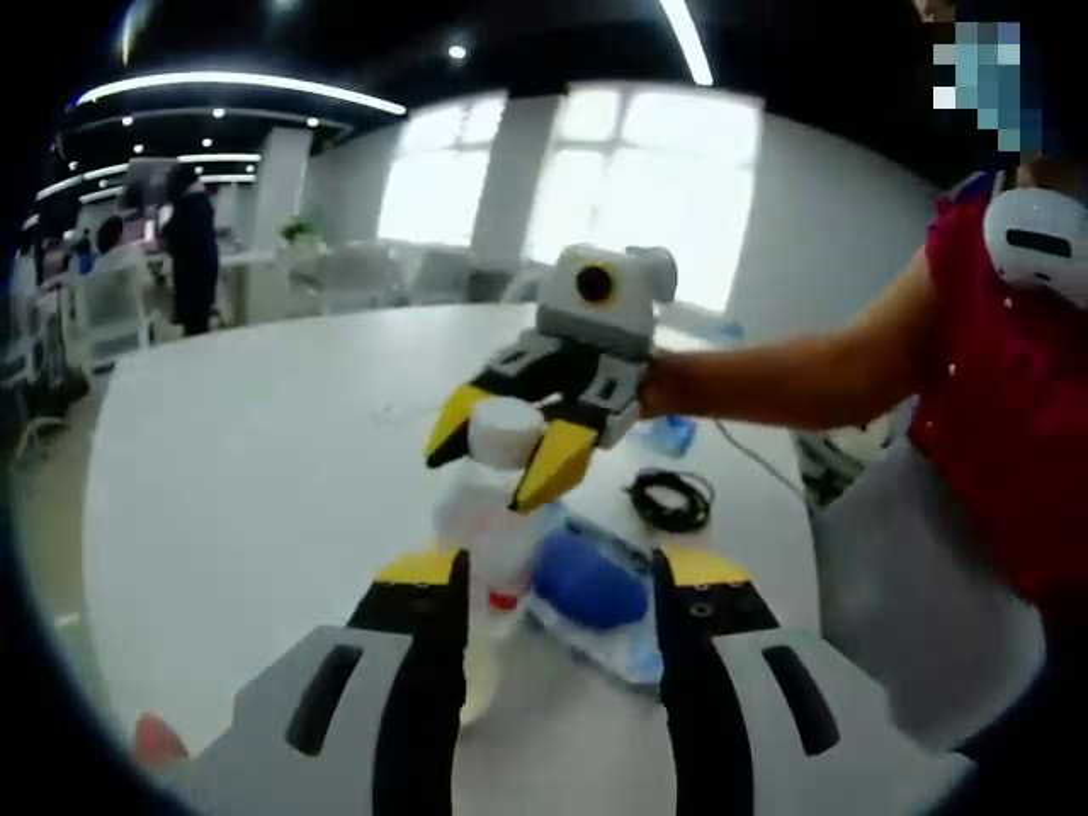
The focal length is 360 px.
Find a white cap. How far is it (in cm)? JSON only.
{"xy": [504, 425], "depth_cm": 14.3}
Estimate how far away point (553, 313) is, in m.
0.225
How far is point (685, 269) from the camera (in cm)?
238.7
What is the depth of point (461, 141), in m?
3.054
